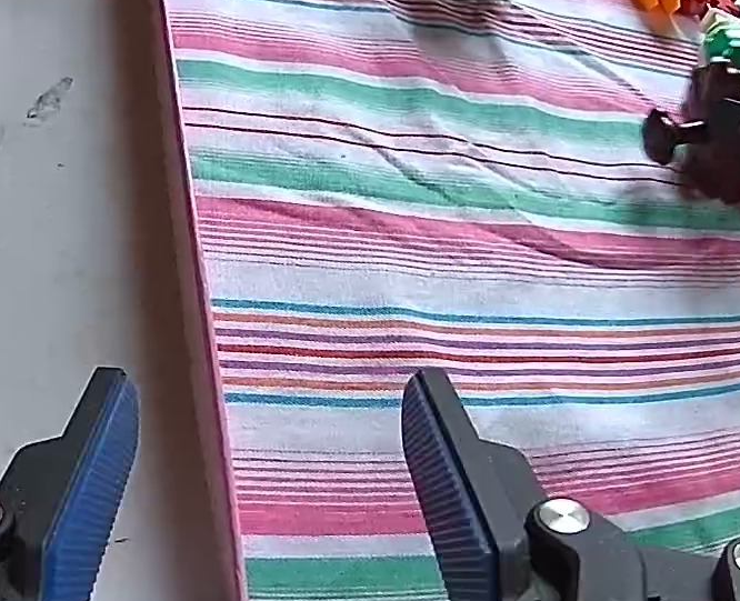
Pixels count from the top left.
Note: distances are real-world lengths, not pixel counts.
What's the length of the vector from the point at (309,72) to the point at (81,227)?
Approximately 11.3 cm.
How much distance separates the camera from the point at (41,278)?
Approximately 19.5 cm.
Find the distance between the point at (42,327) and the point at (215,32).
Approximately 14.3 cm.
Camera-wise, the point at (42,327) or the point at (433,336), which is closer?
The point at (42,327).
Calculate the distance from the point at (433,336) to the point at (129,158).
Approximately 11.9 cm.
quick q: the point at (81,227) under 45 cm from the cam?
Yes.
